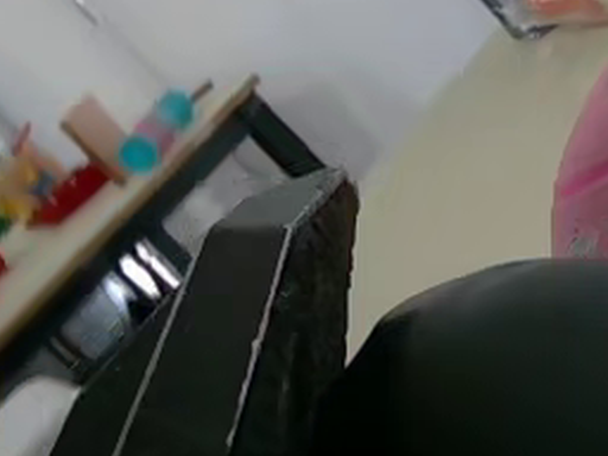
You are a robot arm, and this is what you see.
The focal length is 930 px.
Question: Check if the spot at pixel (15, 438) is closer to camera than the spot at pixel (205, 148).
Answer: Yes

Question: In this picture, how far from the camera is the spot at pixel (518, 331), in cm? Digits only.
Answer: 7.5

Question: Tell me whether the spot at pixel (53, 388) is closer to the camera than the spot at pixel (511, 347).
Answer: No

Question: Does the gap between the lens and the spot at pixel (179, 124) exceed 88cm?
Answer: Yes

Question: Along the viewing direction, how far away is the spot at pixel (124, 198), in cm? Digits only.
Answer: 154.5

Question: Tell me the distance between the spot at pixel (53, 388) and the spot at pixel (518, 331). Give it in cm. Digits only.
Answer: 14.6

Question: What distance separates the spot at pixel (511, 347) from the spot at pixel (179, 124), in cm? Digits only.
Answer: 160.6

